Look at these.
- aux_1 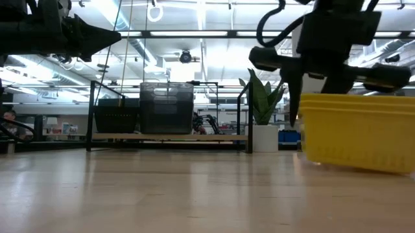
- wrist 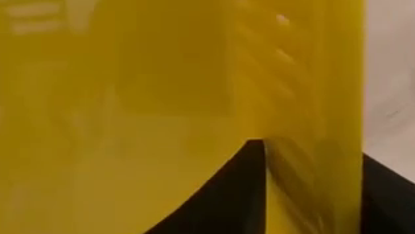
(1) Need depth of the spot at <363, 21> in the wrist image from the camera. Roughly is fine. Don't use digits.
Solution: fourteen centimetres
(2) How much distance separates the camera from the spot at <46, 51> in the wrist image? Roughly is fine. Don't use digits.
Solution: twelve centimetres
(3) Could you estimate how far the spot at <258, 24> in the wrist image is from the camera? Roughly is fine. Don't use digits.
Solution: twelve centimetres
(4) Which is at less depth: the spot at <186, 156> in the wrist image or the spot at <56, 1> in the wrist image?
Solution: the spot at <56, 1> in the wrist image
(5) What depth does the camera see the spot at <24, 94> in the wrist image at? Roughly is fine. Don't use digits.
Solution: thirteen centimetres
